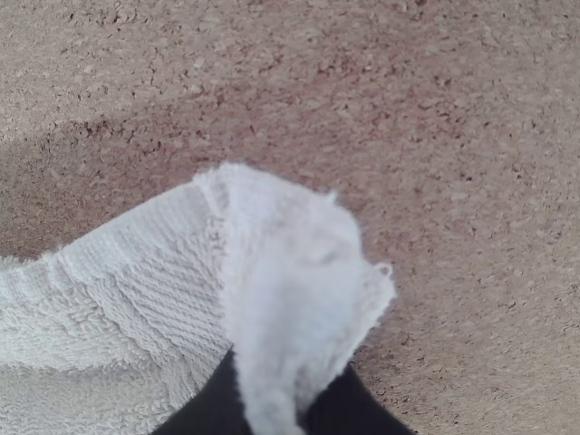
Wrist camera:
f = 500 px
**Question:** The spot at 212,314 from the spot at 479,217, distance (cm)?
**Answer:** approx. 5.6 cm

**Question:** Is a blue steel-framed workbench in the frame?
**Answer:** no

